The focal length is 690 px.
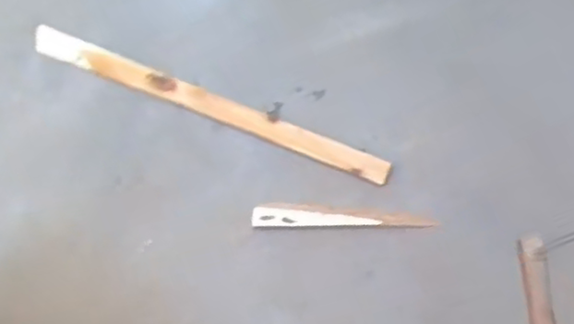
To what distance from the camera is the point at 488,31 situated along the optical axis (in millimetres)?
1447

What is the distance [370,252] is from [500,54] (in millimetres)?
515

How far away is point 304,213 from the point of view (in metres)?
1.33

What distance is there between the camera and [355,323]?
4.107 feet

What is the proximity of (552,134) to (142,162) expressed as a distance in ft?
2.74

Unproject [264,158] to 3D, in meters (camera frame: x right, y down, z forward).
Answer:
(-0.044, -0.007, 1.340)

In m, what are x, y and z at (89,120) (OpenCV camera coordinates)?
(-0.403, -0.085, 1.403)

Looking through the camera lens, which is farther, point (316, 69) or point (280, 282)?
point (316, 69)

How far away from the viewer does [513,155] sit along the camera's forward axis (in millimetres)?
1391

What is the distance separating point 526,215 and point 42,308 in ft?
3.10

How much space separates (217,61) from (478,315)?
2.351 feet

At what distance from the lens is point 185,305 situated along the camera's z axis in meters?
1.27

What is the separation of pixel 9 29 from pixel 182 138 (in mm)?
438

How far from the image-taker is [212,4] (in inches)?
58.06

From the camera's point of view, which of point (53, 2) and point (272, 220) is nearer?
point (272, 220)

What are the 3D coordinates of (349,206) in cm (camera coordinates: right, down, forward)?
(12.0, 8.5, 132.4)

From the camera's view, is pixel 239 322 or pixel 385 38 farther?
pixel 385 38

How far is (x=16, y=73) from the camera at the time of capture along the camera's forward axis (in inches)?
56.38

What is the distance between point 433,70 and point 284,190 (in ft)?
1.33

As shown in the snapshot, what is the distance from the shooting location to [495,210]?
4.424ft

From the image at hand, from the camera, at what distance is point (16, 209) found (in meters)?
1.37
